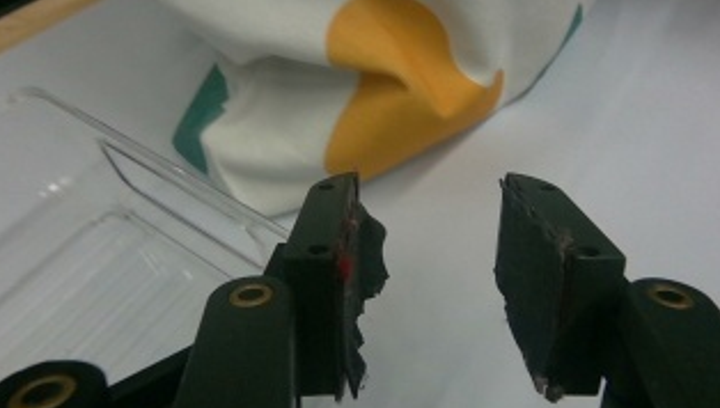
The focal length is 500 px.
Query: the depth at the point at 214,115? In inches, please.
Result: About 9.9 inches
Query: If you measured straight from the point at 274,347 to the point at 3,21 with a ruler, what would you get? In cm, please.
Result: About 47.6 centimetres
